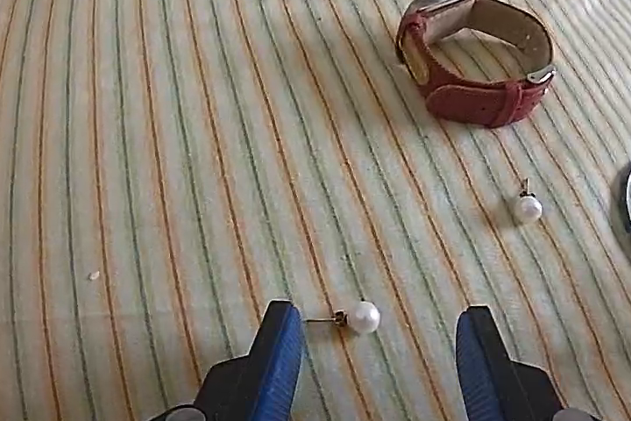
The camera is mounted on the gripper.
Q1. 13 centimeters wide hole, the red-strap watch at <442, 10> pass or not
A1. Yes

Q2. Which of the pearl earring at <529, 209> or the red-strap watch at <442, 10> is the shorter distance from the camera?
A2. pearl earring

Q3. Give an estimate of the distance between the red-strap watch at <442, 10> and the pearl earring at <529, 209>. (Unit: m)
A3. 0.081

